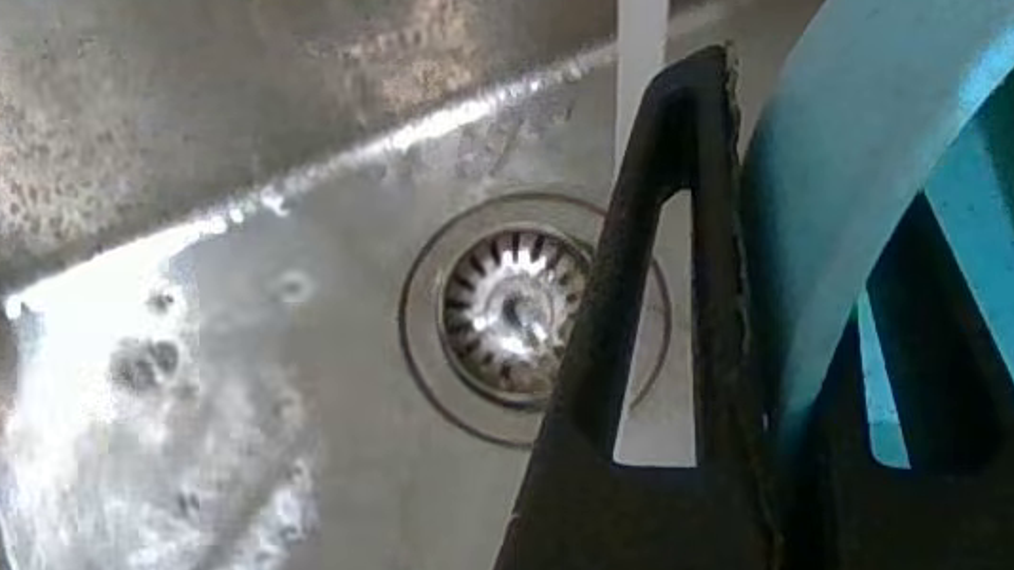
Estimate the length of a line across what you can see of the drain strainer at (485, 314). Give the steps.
Physical span ≈ 10.6 cm
Endpoints: (451, 418), (526, 195)
Span in the image = √((526 - 451)² + (418 - 195)²) = 235 px
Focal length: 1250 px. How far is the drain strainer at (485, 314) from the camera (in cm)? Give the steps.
Depth = focal length × physical span / span in the image = 1250 × 10.6 / 235 = 56.4 cm
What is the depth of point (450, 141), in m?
0.58
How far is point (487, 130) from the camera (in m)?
0.58
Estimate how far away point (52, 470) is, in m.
0.49
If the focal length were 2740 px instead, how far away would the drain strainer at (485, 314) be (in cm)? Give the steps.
Depth = focal length × physical span / span in the image = 2740 × 10.6 / 235 = 123.6 cm
